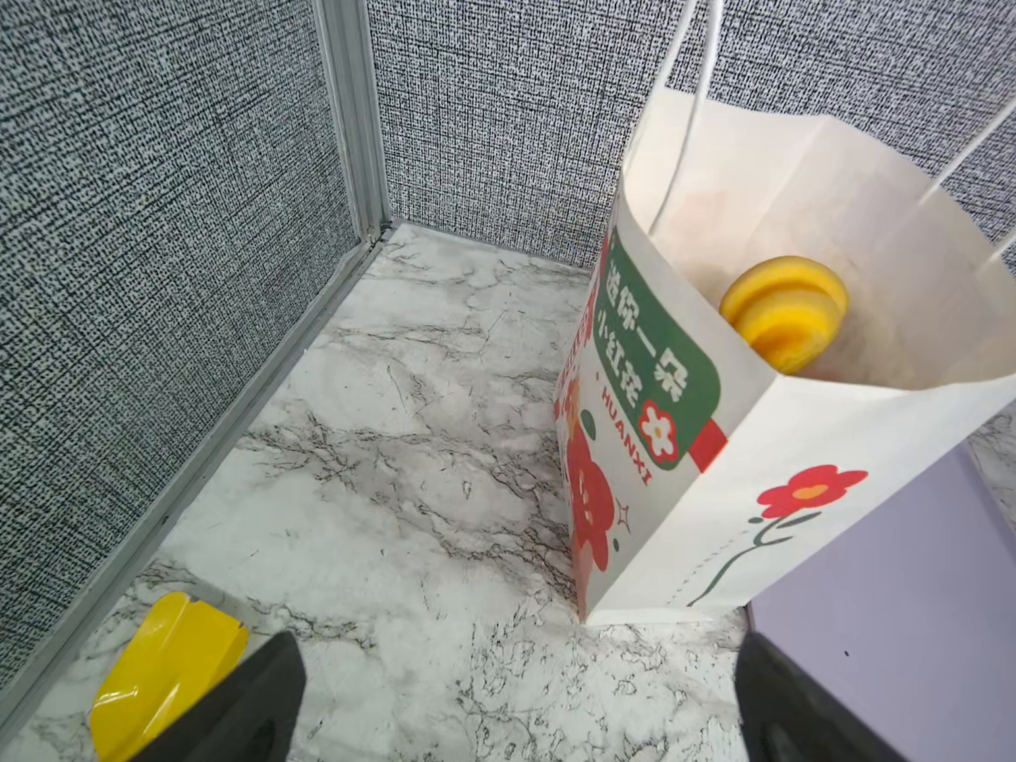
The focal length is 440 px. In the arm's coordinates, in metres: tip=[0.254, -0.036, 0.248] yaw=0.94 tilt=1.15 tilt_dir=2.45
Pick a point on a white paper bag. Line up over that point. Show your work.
White paper bag: pixel (726, 463)
Spot straight below the gripper: (463, 736)
Gap right in the picture ≈ 0.084 m
Gap up in the picture ≈ 0.065 m
Picture right, in the arm's axes = (cos(yaw), sin(yaw)) = (cos(0.94), sin(0.94)) = (0.590, 0.808)
Picture up, in the arm's axes = (-sin(yaw), cos(yaw)) = (-0.808, 0.590)
Move = gap right × picture right + gap up × picture up = 0.084 × (0.590, 0.808) + 0.065 × (-0.808, 0.590) = (-0.003, 0.106) m
Goal = tip + move = (0.254, -0.036) + (-0.003, 0.106) = (0.251, 0.070) m
Length of the move = √((-0.003)² + 0.106²) = 0.106 m
Lined up before moving (within 0.02 m)? 0.106 ≥ 0.02, so no
